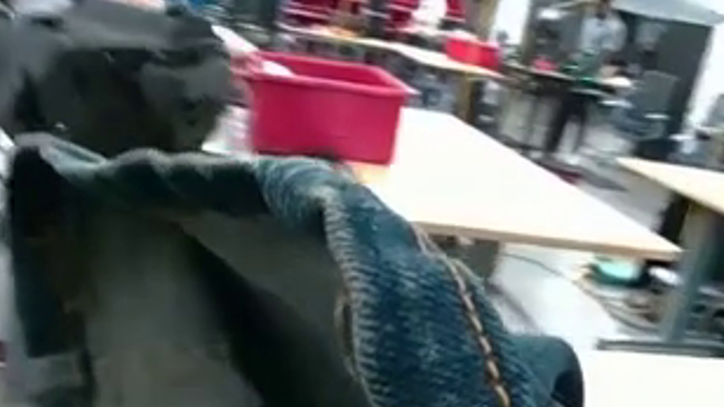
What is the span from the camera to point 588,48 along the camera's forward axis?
14.492 feet

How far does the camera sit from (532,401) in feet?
0.273

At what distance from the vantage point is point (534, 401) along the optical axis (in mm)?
84

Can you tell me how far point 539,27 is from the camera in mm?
4486

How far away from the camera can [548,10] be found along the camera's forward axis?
4.488 metres

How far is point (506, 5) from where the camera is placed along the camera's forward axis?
14.803 feet
